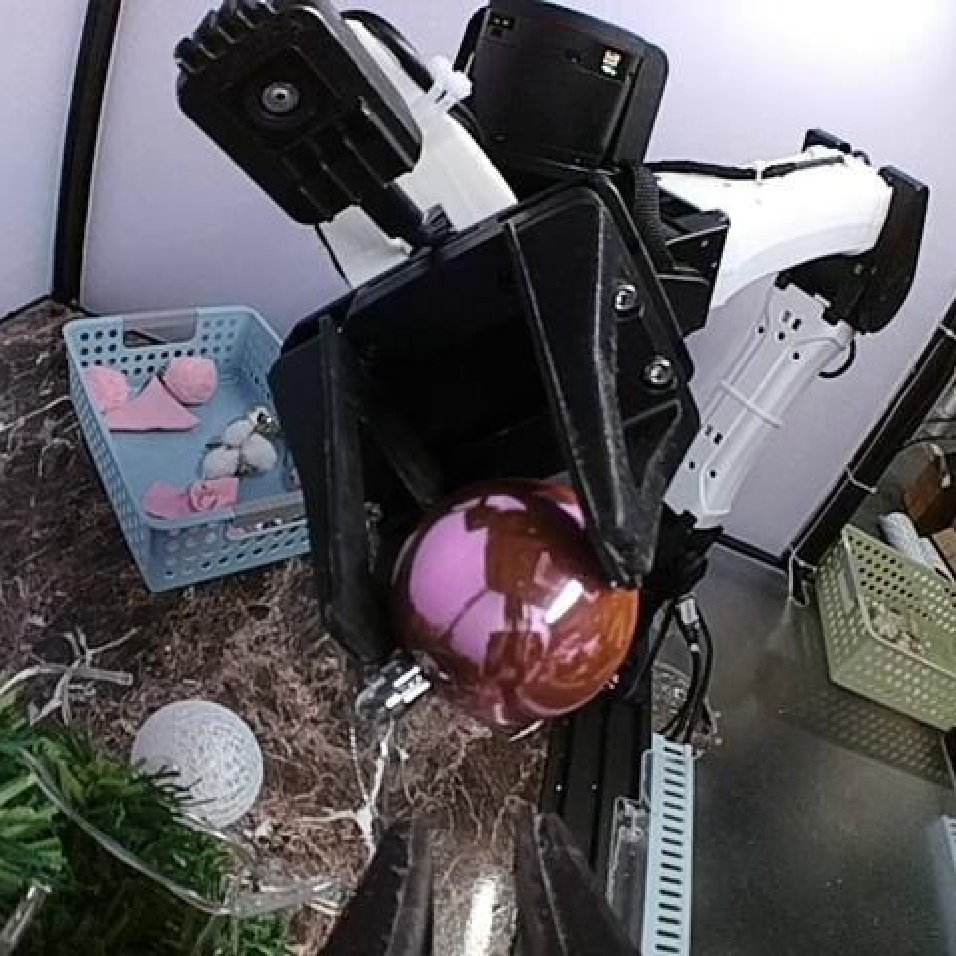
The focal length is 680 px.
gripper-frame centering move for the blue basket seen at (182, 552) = Left 20 cm and down 15 cm.
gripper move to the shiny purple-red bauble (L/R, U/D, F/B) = Right 1 cm, up 2 cm and forward 3 cm.
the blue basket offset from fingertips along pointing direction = 33 cm.
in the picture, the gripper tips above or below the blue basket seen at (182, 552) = Below.
